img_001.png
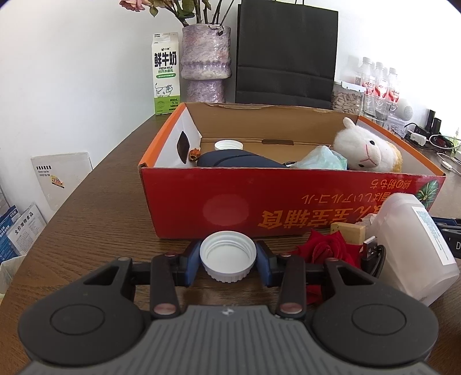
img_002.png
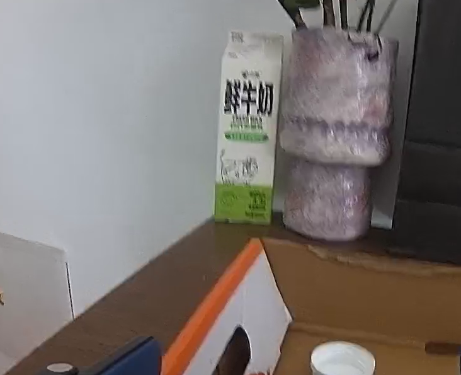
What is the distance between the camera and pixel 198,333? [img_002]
~220 mm

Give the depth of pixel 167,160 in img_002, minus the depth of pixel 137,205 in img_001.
513 mm

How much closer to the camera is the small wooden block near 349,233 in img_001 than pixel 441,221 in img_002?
334 mm

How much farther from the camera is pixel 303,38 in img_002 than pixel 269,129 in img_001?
145 mm

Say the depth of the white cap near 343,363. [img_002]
~280 mm

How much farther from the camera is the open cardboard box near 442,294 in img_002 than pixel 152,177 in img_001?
167 mm

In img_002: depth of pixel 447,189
~476 mm

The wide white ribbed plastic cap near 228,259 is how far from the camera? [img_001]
~137 mm

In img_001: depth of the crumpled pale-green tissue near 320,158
~195 mm

